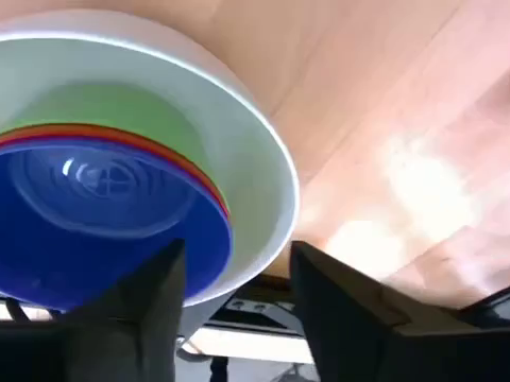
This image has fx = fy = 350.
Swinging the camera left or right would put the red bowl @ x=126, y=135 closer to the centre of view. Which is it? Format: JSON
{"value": "left"}
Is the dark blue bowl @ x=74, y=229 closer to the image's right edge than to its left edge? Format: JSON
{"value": "no"}
